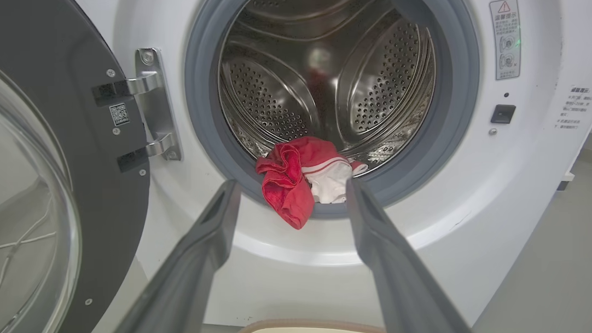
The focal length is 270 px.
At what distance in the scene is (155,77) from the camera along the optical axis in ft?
1.027

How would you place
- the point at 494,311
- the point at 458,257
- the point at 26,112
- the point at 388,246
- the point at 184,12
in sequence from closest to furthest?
1. the point at 388,246
2. the point at 26,112
3. the point at 184,12
4. the point at 458,257
5. the point at 494,311

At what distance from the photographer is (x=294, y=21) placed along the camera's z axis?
617mm

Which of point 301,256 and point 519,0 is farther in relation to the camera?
point 301,256

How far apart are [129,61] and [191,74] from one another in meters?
0.071

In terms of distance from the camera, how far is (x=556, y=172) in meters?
0.321

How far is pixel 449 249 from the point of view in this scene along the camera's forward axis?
395 mm

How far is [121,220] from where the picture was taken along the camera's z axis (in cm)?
30.6

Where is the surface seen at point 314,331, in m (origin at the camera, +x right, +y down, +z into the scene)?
(0.030, 0.275, 0.438)

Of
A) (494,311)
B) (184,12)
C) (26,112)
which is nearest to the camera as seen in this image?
(26,112)

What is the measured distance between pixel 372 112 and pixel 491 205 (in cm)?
43.5

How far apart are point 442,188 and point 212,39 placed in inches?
13.77

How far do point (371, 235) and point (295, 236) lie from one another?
368mm

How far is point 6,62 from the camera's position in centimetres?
19.2

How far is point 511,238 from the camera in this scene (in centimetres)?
37.8

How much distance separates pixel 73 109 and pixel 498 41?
42.4cm

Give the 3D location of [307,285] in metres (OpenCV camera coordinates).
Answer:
(0.019, 0.207, 0.461)

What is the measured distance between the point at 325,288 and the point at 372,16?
58.9 centimetres

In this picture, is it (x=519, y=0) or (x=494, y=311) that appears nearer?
(x=519, y=0)

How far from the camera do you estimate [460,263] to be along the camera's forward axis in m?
0.410

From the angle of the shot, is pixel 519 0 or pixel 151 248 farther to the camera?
pixel 151 248

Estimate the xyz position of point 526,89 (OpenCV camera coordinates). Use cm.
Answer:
(26.2, -8.8, 29.5)

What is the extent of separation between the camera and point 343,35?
0.635 metres
